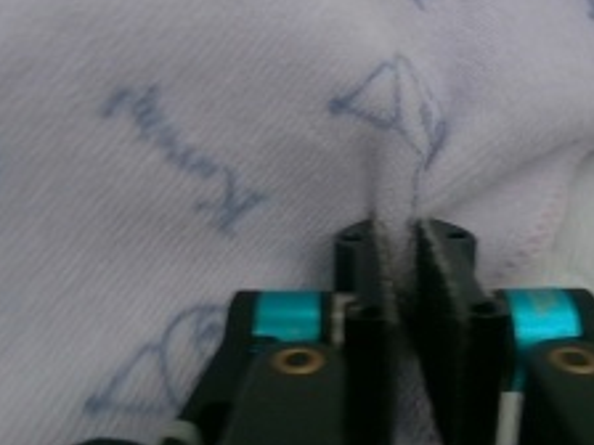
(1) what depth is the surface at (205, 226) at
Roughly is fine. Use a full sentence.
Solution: Along the camera's viewing axis, the surface at (205, 226) is 4 inches out.
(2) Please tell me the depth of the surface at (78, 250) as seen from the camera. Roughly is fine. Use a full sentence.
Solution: The distance between the lens and the surface at (78, 250) is 4 inches.
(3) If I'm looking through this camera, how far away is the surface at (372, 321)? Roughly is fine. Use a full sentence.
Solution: Looking through the camera, the surface at (372, 321) is about 3 inches away.
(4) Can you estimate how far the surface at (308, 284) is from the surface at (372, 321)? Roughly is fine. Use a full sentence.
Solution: The surface at (372, 321) and the surface at (308, 284) are 1 inch apart.
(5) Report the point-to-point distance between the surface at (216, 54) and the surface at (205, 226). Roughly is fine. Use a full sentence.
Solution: The actual distance between the surface at (216, 54) and the surface at (205, 226) is close to 1 inch.
